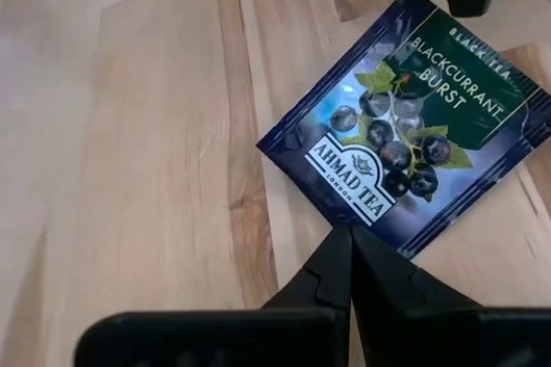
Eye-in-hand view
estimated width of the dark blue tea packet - 3.1 inches
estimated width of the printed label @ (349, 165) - 0.7 inches
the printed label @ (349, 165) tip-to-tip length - 1.4 inches
